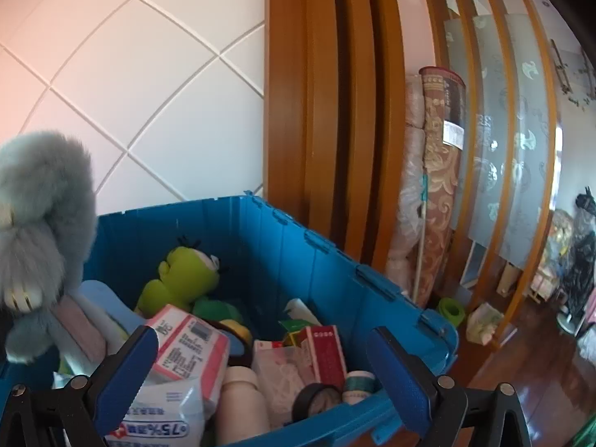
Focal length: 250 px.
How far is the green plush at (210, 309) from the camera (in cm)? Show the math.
Real span ≈ 11.0 cm
Edge pixels: (193, 305), (242, 317)
Span in the image = √((242 - 193)² + (317 - 305)²) = 50 px
Distance = focal length · real span / span in the image = 250 · 11.0 / 50 = 55.0 cm
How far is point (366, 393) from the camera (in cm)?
21.3
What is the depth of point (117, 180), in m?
0.682
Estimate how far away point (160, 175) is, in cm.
71.6
